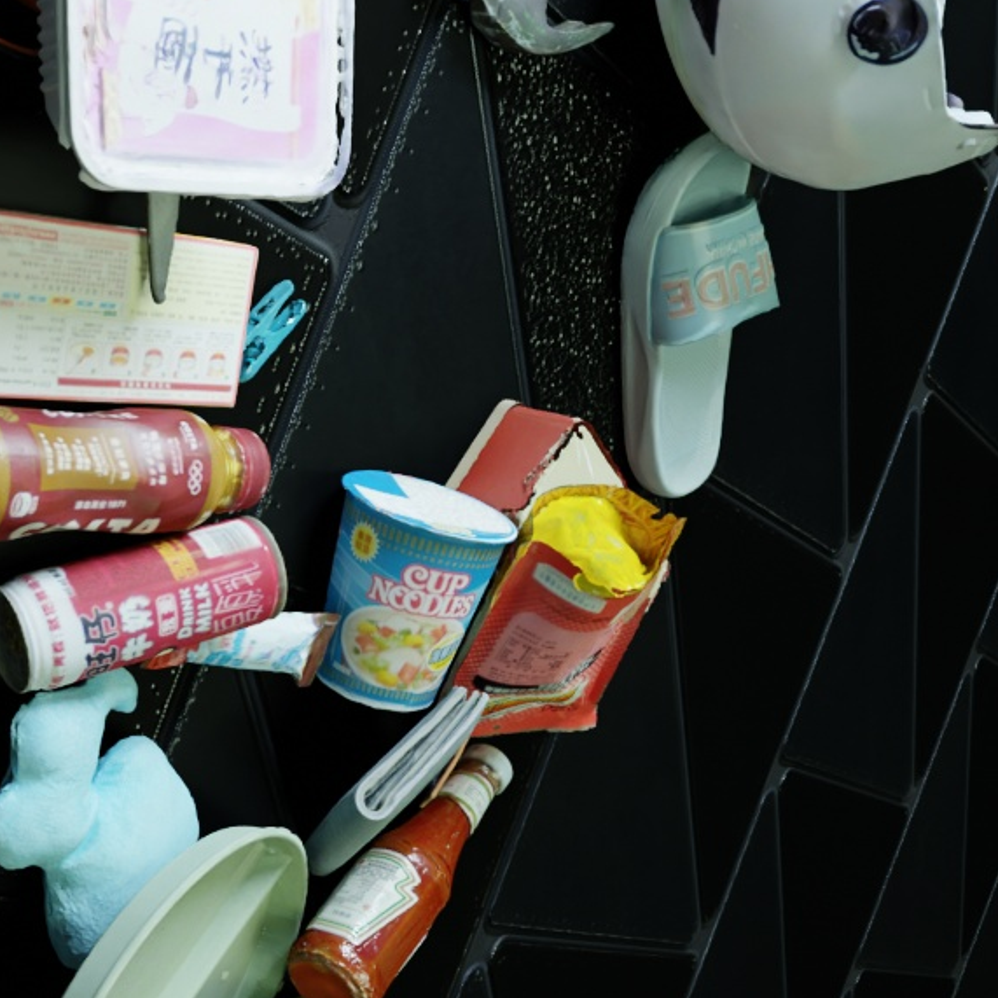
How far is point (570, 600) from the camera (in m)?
0.902
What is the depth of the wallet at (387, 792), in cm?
90.2
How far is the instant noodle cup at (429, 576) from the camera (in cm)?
87.4
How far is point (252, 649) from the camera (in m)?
0.808
